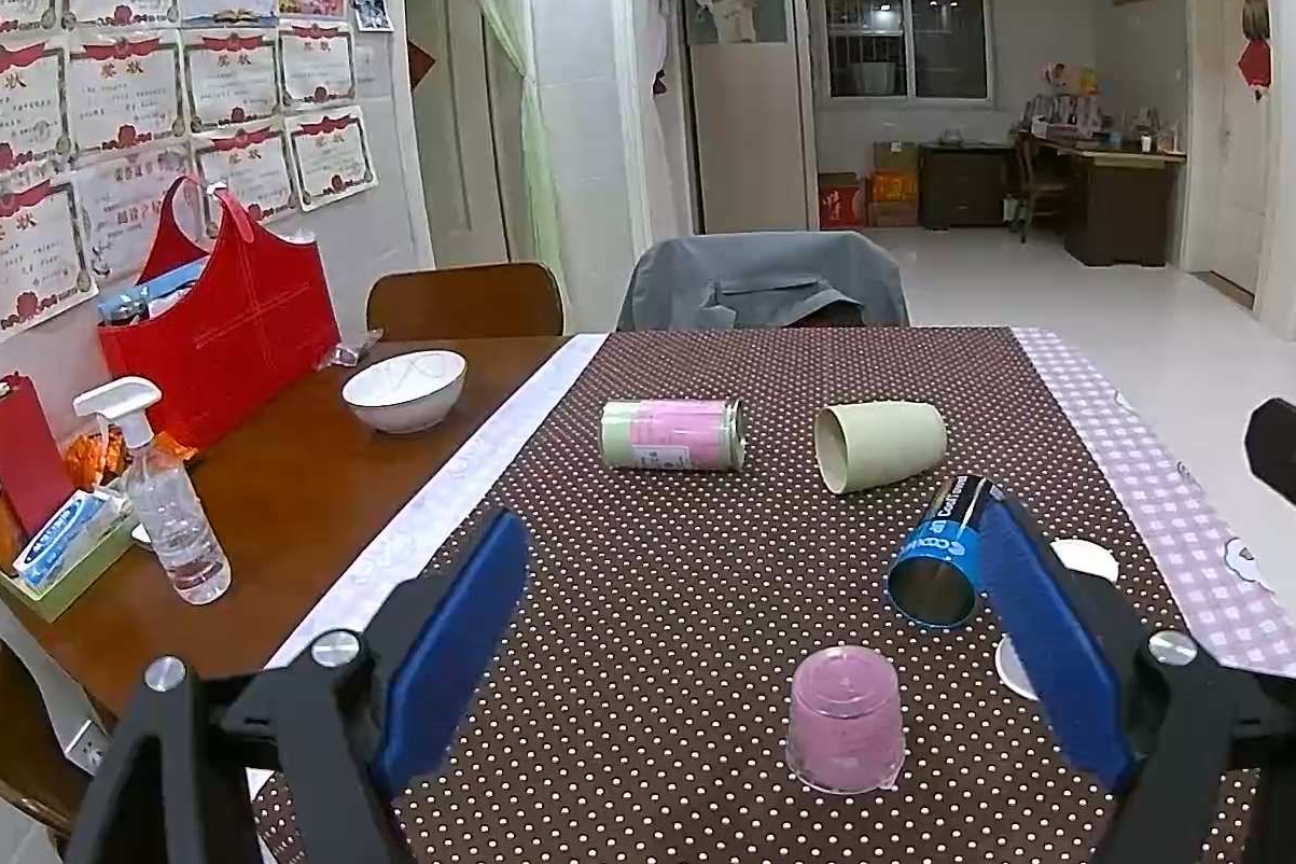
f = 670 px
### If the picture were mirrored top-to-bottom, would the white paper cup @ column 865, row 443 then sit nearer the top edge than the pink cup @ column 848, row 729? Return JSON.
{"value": "no"}

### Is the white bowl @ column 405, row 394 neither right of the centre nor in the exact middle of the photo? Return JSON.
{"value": "yes"}

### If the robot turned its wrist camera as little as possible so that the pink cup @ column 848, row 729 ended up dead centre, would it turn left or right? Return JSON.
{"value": "right"}

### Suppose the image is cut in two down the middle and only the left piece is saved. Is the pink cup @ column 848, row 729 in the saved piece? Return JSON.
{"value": "no"}

